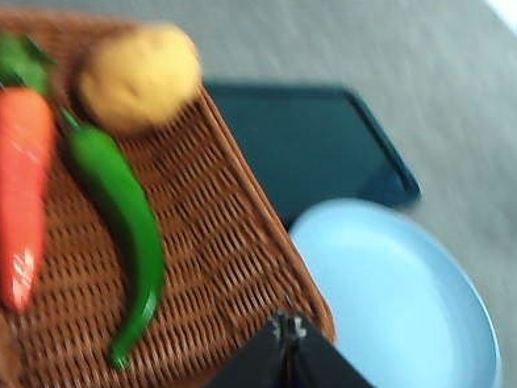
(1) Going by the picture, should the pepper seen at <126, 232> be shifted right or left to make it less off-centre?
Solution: right
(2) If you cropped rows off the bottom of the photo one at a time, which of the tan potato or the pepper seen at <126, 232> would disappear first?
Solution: the pepper
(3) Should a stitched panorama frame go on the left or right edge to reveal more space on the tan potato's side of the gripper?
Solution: left
